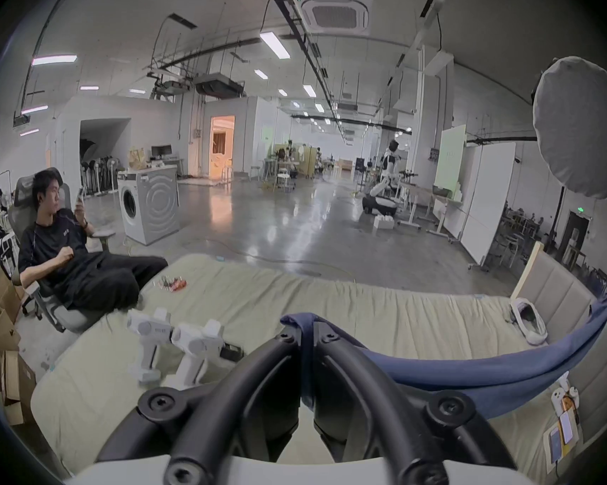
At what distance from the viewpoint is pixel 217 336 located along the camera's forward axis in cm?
43.5

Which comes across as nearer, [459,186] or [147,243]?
[147,243]

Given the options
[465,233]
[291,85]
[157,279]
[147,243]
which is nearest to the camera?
[157,279]

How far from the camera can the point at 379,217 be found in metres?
3.20

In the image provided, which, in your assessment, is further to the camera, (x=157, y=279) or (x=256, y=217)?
(x=256, y=217)

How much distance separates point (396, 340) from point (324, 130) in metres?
6.78

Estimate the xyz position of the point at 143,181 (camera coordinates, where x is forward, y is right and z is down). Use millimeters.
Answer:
(1552, -1623, -605)

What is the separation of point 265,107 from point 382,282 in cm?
666.6

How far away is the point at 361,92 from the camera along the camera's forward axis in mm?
5493

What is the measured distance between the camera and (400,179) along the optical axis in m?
3.71

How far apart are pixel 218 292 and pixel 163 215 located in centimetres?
181.5

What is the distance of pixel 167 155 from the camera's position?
5305 mm

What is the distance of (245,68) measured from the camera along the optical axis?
459.1 centimetres

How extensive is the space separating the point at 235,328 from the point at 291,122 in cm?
721.6

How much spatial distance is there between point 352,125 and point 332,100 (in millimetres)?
1293

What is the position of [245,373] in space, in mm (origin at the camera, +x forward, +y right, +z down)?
(62, -21, 48)

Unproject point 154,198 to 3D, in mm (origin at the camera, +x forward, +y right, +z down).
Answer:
(1753, -1607, -465)

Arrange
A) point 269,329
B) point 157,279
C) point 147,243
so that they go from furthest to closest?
point 147,243, point 157,279, point 269,329

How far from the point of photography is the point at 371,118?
5813mm

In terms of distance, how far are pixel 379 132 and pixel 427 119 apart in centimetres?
173.3

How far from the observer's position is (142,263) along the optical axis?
0.77 metres

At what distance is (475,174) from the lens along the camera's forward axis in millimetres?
2386

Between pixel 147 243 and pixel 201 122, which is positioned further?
pixel 201 122
